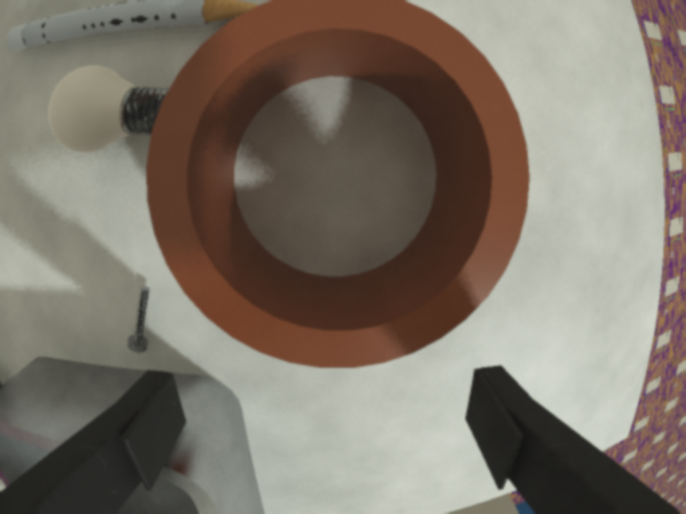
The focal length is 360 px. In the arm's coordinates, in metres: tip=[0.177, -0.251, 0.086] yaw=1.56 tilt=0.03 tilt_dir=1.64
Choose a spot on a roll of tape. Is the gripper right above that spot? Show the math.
Roll of tape: at (385, 293)
Where the gripper would land: (322, 351)
Offset right in the picture ~ 0.022 m
Offset up in the picture ~ 0.035 m
Picture right, in the arm's axes = (cos(yaw), sin(yaw)) = (cos(1.56), sin(1.56)) = (0.011, 1.000)
Picture up, in the arm's axes = (-sin(yaw), cos(yaw)) = (-1.000, 0.011)
Move = offset right * picture right + offset up * picture up = 0.022 * (0.011, 1.000) + 0.035 * (-1.000, 0.011) = (-0.035, 0.022) m
Target = tip + move = (0.177, -0.251) + (-0.035, 0.022) = (0.142, -0.229) m
Length of the move = sqrt((-0.035)**2 + 0.022**2) = 0.041 m
Lined up (within 0.02 m)? 0.041 >= 0.02, so no
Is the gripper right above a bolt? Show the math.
Bolt: at (140, 337)
Where the gripper would land: (322, 351)
Offset right in the picture ~ -0.079 m
Offset up in the picture ~ 0.008 m
Picture right, in the arm's axes = (cos(yaw), sin(yaw)) = (cos(1.56), sin(1.56)) = (0.011, 1.000)
Picture up, in the arm's axes = (-sin(yaw), cos(yaw)) = (-1.000, 0.011)
Move = offset right * picture right + offset up * picture up = -0.079 * (0.011, 1.000) + 0.008 * (-1.000, 0.011) = (-0.009, -0.079) m
Target = tip + move = (0.177, -0.251) + (-0.009, -0.079) = (0.168, -0.330) m
Length of the move = sqrt((-0.009)**2 + (-0.079)**2) = 0.080 m
Lined up (within 0.02 m)? 0.080 >= 0.02, so no
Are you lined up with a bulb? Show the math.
Bulb: at (101, 109)
Where the gripper would land: (322, 351)
Offset right in the picture ~ -0.070 m
Offset up in the picture ~ 0.099 m
Picture right, in the arm's axes = (cos(yaw), sin(yaw)) = (cos(1.56), sin(1.56)) = (0.011, 1.000)
Picture up, in the arm's axes = (-sin(yaw), cos(yaw)) = (-1.000, 0.011)
Move = offset right * picture right + offset up * picture up = -0.070 * (0.011, 1.000) + 0.099 * (-1.000, 0.011) = (-0.100, -0.069) m
Target = tip + move = (0.177, -0.251) + (-0.100, -0.069) = (0.077, -0.320) m
Length of the move = sqrt((-0.100)**2 + (-0.069)**2) = 0.121 m
Lined up (within 0.02 m)? 0.121 >= 0.02, so no
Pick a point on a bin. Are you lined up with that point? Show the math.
Bin: at (89, 390)
Where the gripper would land: (322, 351)
Offset right in the picture ~ -0.105 m
Offset up in the picture ~ -0.011 m
Picture right, in the arm's axes = (cos(yaw), sin(yaw)) = (cos(1.56), sin(1.56)) = (0.011, 1.000)
Picture up, in the arm's axes = (-sin(yaw), cos(yaw)) = (-1.000, 0.011)
Move = offset right * picture right + offset up * picture up = -0.105 * (0.011, 1.000) + (-0.011) * (-1.000, 0.011) = (0.010, -0.105) m
Target = tip + move = (0.177, -0.251) + (0.010, -0.105) = (0.187, -0.356) m
Length of the move = sqrt(0.010**2 + (-0.105)**2) = 0.105 m
Lined up (within 0.02 m)? 0.105 >= 0.02, so no
